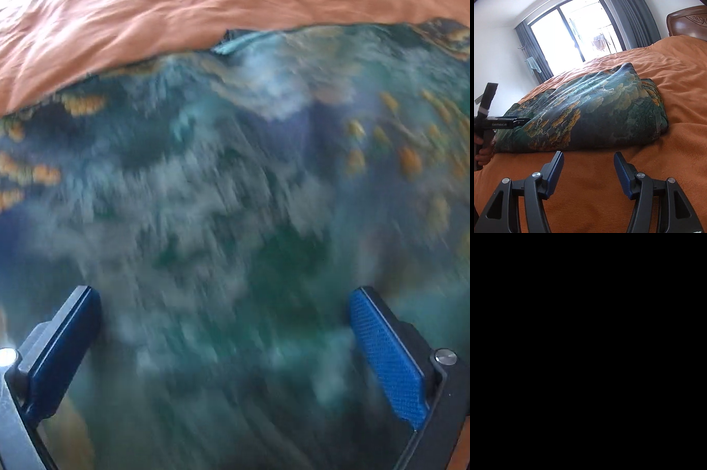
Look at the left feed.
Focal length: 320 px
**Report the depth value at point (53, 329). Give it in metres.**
0.091 m

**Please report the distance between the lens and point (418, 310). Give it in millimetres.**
121 mm

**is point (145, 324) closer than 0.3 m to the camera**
Yes

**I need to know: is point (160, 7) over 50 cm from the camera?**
No

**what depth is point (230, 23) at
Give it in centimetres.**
31.0 cm

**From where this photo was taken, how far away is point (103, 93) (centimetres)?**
20.9 cm

